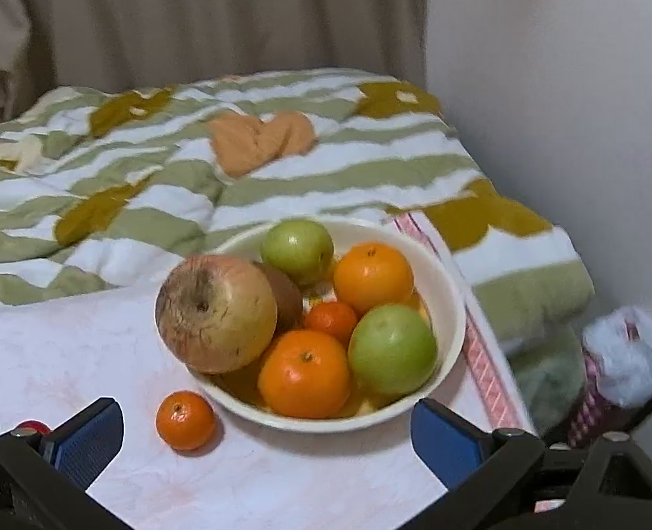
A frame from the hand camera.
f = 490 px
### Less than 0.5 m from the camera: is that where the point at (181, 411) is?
Yes.

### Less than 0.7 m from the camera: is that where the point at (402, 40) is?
No.

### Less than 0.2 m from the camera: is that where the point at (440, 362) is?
No.

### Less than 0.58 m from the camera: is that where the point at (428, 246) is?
Yes.

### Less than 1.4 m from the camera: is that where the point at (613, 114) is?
Yes.

